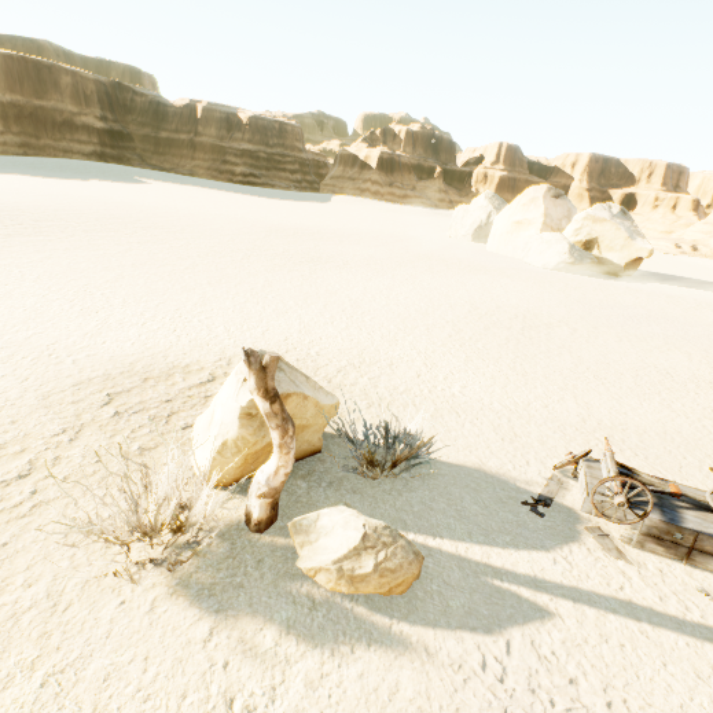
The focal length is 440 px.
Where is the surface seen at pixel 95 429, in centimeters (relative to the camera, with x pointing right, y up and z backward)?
(-415, -117, -698)

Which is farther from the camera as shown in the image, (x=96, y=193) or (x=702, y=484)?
(x=96, y=193)

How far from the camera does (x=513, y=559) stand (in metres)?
5.45

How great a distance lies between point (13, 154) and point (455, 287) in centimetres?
7858

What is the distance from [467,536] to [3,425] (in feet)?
23.4

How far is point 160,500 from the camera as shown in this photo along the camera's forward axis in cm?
534

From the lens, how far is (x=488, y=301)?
755 inches

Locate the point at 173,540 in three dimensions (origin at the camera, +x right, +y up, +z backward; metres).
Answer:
(-2.15, -2.17, -5.11)

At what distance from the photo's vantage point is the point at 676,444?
8.88 m

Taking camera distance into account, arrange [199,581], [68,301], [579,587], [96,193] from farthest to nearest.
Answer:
[96,193] > [68,301] > [579,587] > [199,581]

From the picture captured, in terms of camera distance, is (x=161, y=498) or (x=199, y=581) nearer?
(x=199, y=581)

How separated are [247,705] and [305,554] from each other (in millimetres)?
1458

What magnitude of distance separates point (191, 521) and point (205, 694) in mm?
1749

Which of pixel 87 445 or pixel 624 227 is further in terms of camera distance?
pixel 624 227

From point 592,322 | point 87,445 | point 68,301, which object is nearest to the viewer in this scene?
point 87,445

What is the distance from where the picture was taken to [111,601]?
432 centimetres

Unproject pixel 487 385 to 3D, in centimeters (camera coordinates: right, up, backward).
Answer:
(314, -71, -1054)

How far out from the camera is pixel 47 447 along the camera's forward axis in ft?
21.1

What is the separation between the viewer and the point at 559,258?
30.3 m

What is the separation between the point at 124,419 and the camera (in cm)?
733

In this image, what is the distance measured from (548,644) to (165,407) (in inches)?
265

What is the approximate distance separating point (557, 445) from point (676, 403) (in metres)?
5.04

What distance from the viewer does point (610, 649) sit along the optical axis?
4.46 m
